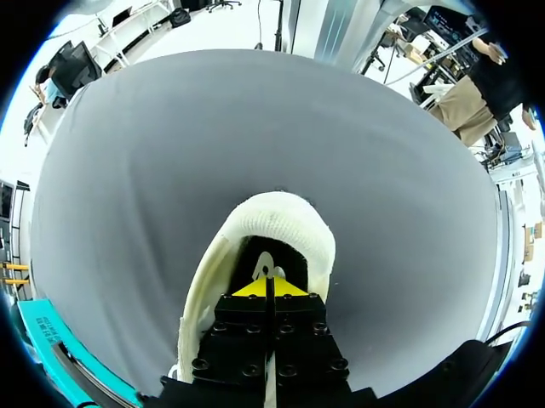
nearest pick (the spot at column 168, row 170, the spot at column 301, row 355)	the spot at column 301, row 355
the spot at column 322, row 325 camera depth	65 millimeters
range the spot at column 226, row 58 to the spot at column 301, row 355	375 millimeters
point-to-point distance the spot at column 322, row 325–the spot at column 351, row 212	142 millimeters
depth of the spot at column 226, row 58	226 millimeters
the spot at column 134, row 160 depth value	184 millimeters
